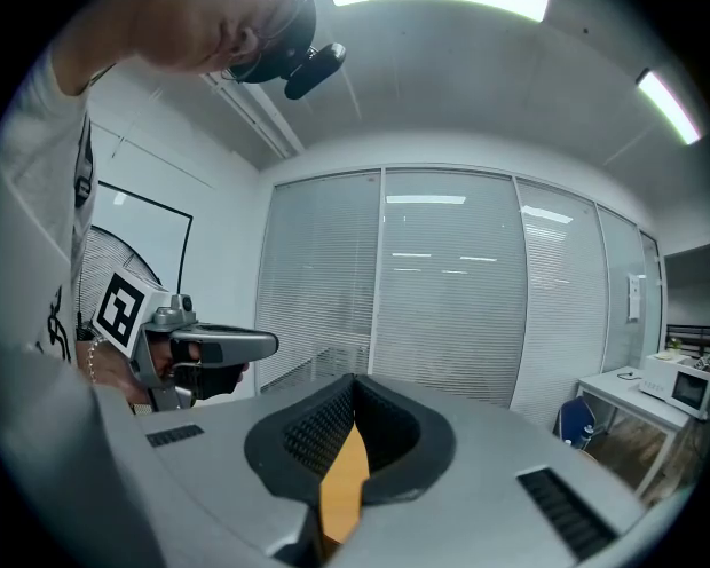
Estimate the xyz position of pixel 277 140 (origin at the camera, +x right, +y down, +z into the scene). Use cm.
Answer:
(-86.0, -162.3, 152.0)

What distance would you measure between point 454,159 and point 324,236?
1384mm

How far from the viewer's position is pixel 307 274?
1465 mm

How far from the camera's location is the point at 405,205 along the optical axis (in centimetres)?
133.1

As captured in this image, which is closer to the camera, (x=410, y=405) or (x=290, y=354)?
(x=410, y=405)

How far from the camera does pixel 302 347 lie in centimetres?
139.2

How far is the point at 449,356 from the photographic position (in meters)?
1.094

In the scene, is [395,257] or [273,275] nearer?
[395,257]

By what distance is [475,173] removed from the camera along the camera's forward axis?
47.47 inches

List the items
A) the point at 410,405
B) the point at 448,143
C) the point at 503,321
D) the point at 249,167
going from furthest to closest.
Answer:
the point at 249,167 → the point at 448,143 → the point at 503,321 → the point at 410,405

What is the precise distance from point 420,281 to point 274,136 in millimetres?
2119

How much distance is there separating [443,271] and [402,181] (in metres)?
0.860

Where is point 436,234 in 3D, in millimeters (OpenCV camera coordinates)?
(631, -385, 1239)

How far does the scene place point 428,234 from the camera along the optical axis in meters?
1.255

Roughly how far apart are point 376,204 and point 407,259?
54.7 cm

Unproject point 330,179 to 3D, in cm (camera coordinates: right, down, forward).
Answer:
(-23.8, -103.0, 154.0)

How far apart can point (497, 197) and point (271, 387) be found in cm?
266.4

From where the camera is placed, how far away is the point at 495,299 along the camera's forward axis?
1.061 metres

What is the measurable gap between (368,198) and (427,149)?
787 mm

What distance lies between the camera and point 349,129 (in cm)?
158.2

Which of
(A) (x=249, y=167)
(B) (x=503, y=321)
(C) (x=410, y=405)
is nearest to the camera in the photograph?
(C) (x=410, y=405)

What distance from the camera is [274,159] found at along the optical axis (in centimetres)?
178.8

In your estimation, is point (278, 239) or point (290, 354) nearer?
point (290, 354)
